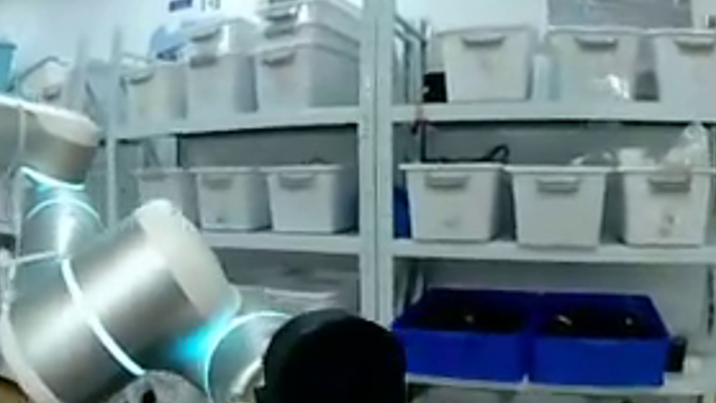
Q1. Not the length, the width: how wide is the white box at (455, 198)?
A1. 26.5 cm.

